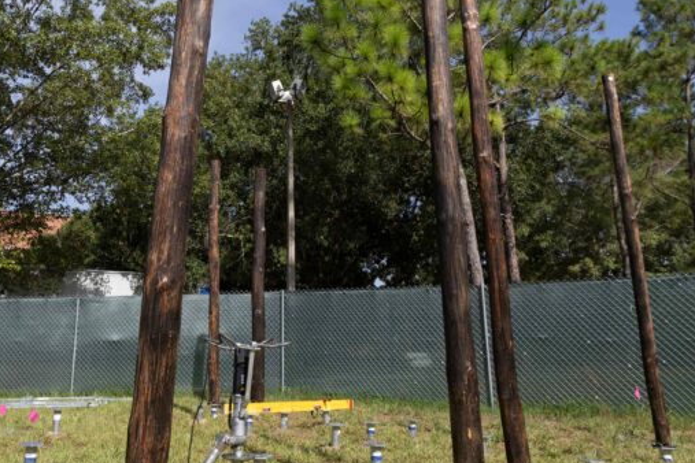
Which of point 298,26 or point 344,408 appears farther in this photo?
point 298,26

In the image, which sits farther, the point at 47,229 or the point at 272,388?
the point at 47,229

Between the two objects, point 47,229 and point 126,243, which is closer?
point 47,229

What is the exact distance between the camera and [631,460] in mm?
6771

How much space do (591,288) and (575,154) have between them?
47.2 feet

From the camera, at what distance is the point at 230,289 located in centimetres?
2374

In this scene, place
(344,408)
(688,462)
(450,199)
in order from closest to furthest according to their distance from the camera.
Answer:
(450,199), (688,462), (344,408)

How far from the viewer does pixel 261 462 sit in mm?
5199

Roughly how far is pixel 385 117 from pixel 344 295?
3.39 meters

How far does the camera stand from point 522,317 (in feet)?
33.5

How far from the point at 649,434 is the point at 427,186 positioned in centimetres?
1565

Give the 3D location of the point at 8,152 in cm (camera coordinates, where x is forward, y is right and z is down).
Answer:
(1772, -933, -217)

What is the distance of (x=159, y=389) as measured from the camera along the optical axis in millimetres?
3135

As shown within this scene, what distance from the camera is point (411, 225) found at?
948 inches

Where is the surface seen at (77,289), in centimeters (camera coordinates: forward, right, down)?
(1926, -791, 170)

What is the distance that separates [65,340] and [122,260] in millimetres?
12910

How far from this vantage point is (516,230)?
2259cm

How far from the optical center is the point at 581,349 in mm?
9844

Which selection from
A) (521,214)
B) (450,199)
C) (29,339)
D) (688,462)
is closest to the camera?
(450,199)

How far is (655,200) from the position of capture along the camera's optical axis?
22016 mm

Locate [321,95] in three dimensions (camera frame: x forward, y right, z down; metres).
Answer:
(22.51, -0.92, -4.54)

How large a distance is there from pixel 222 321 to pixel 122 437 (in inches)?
197

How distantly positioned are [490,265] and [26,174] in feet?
52.6
